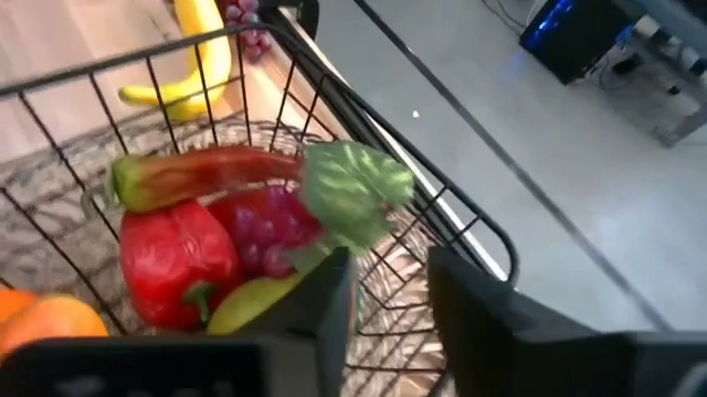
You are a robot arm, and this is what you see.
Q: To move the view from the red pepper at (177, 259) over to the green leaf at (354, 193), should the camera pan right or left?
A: Right.
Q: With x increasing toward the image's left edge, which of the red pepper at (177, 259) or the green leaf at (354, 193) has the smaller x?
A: The green leaf.
